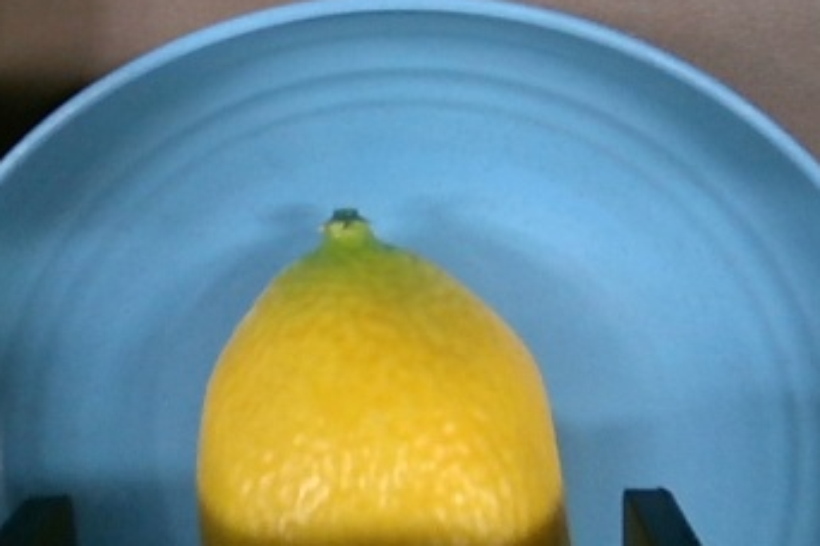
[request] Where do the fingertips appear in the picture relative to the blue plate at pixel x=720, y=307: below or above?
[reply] below
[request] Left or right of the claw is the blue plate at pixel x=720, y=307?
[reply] right
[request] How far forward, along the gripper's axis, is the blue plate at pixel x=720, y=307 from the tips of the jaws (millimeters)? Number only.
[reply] 14
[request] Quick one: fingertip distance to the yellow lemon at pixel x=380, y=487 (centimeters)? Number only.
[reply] 3.9
